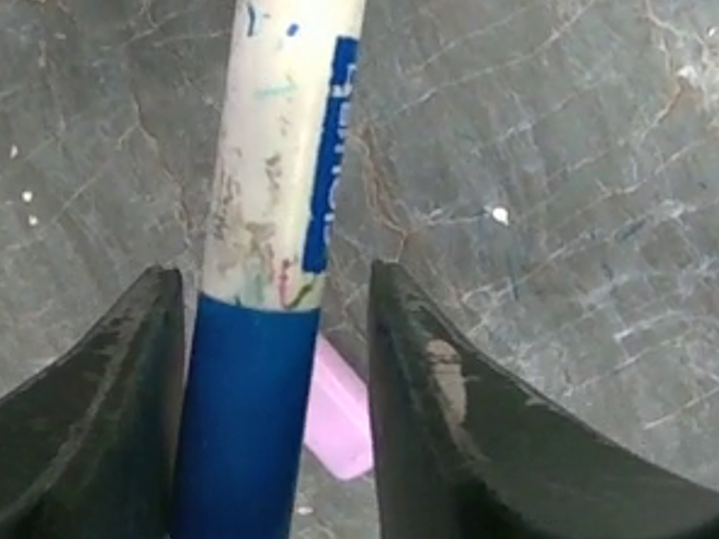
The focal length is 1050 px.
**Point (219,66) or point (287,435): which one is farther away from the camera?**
Point (219,66).

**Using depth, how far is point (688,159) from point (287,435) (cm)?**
17.4 cm.

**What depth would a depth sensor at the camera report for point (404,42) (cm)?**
26.5 cm.

